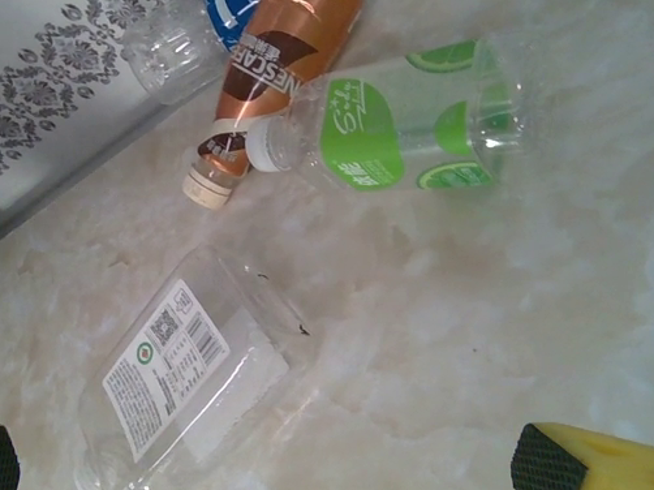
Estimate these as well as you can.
gripper to the white label @ (x=179, y=381): go left or go right? left
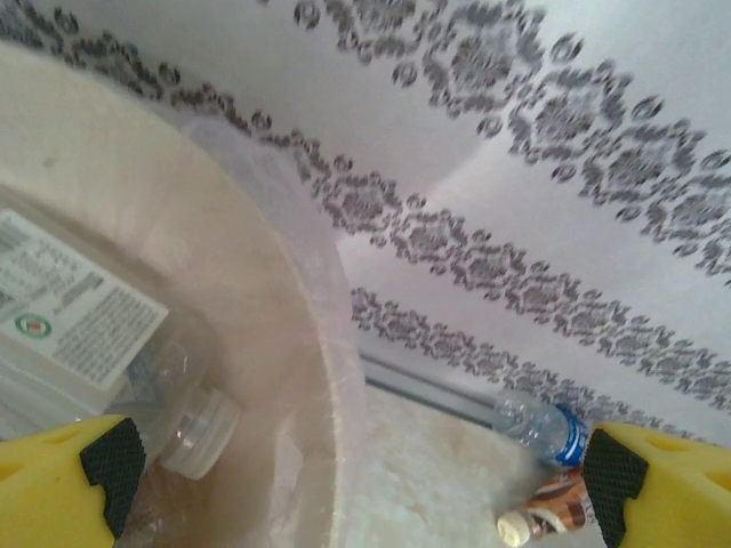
gripper to the white label @ (x=79, y=308): go left or go right? left
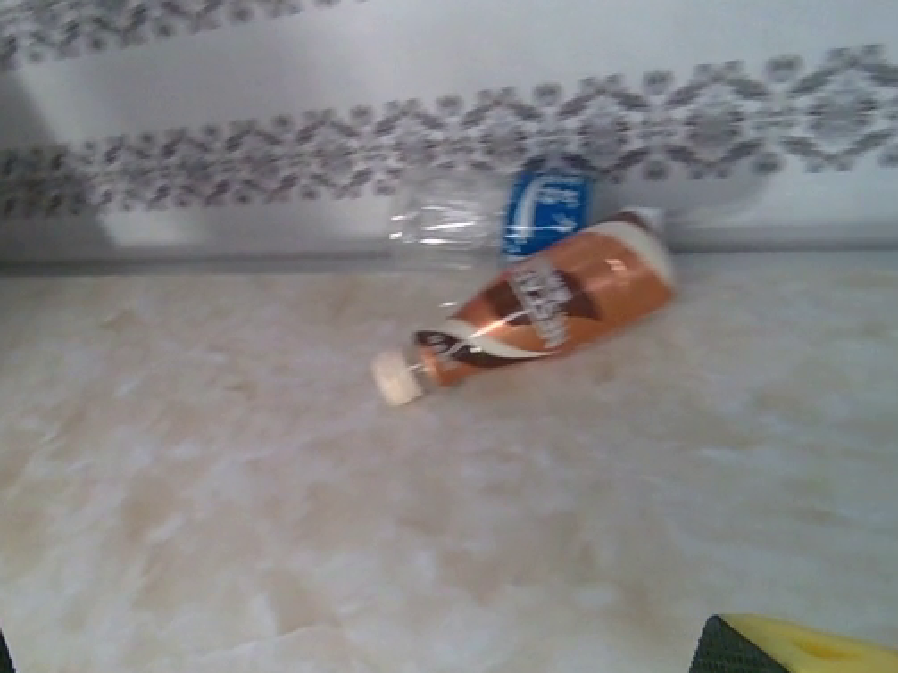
gripper to the blue-label bottle @ (x=502, y=216): go left or go right? right
